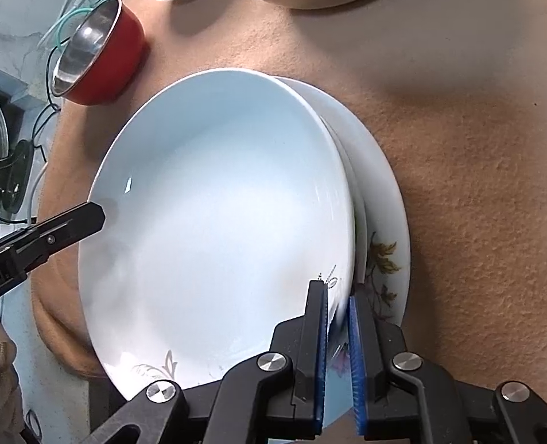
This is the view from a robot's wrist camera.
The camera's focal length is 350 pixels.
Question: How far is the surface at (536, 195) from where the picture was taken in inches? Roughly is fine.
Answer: 5 inches

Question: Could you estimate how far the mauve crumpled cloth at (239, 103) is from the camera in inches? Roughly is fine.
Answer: not visible

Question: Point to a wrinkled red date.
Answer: wrinkled red date not visible

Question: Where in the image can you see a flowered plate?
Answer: (383, 234)

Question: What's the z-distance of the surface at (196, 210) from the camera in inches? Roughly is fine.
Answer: 8 inches

